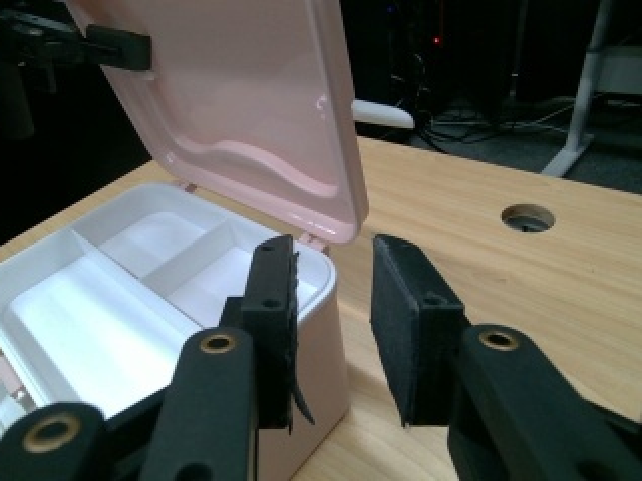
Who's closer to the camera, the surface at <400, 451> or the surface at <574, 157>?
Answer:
the surface at <400, 451>
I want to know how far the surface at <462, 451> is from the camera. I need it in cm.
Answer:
approx. 7.2 cm
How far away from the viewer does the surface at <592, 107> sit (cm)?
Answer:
approx. 194.3 cm
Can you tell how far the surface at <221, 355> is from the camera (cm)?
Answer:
approx. 6.4 cm
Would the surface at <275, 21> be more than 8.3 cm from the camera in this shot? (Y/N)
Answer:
Y
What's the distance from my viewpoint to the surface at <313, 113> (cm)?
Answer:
approx. 22.1 cm
